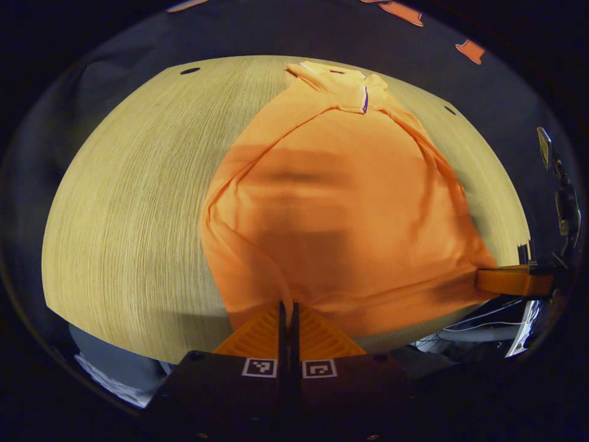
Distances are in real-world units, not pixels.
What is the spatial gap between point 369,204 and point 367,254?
0.192 feet

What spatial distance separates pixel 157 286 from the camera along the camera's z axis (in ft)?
0.430

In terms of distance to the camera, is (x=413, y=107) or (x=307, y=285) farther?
(x=413, y=107)

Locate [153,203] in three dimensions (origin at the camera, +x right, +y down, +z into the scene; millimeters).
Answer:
(-141, -21, 160)

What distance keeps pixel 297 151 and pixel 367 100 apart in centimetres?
22.8

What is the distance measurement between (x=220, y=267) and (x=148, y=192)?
0.123 meters

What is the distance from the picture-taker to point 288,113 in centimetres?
23.6

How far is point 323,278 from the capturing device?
0.155m

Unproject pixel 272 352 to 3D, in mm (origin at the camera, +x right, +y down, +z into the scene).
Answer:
(-11, 76, 79)

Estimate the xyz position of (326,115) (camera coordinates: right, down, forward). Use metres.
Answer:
(0.047, -0.174, 0.246)

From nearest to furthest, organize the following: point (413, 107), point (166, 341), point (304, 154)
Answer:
1. point (166, 341)
2. point (304, 154)
3. point (413, 107)

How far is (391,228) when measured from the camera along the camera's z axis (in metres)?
0.183

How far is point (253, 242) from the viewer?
160 millimetres

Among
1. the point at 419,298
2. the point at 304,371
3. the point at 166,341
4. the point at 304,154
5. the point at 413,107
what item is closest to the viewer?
the point at 304,371

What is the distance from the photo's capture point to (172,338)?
0.378 ft

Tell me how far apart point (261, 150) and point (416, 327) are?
10.68 inches

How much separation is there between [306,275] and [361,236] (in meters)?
0.066

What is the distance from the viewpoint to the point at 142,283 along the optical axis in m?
0.128

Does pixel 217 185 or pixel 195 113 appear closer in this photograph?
pixel 217 185

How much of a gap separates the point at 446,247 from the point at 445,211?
5.8 centimetres

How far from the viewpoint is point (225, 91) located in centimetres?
25.9

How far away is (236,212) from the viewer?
16.8 centimetres

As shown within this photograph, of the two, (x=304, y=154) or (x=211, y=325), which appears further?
(x=304, y=154)
